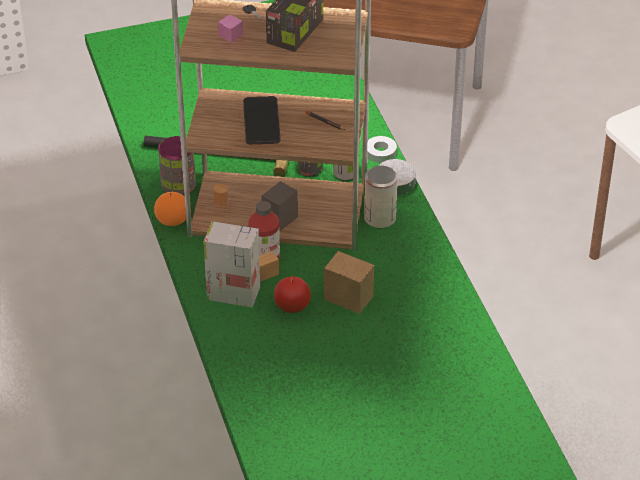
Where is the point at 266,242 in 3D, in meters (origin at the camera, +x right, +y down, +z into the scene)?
(-0.107, 0.005, 3.627)

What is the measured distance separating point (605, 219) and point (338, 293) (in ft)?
5.252

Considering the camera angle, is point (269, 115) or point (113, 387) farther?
point (113, 387)

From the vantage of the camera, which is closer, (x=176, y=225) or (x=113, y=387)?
(x=176, y=225)

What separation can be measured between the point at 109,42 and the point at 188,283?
2.723ft

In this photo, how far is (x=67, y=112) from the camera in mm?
5310

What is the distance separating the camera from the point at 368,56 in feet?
11.808

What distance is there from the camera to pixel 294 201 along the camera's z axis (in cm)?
371.9

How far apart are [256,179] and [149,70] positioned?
1.533 ft

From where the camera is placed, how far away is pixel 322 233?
3.724m

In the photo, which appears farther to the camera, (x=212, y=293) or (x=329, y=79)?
(x=329, y=79)

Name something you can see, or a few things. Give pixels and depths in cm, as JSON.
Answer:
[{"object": "bottle", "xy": [266, 228], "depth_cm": 360.6}, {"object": "phone", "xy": [261, 120], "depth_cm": 362.4}]

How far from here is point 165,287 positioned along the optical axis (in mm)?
4780

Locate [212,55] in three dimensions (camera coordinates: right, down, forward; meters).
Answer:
(-0.203, -0.349, 3.424)

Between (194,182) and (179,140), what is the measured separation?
100 millimetres

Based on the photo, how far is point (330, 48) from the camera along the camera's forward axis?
135.44 inches

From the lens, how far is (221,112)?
143.90 inches

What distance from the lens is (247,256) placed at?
349.1cm
